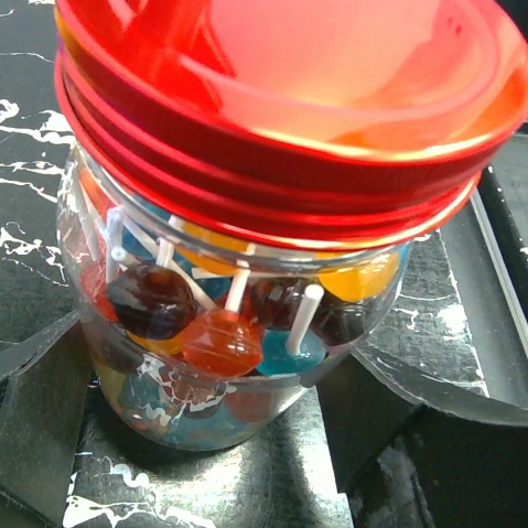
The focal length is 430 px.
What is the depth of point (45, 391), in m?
0.103
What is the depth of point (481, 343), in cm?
19.4
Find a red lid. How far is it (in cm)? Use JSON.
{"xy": [305, 124], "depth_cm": 5.1}
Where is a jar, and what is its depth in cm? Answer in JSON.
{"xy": [245, 206], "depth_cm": 5.9}
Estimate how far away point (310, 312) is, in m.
0.079
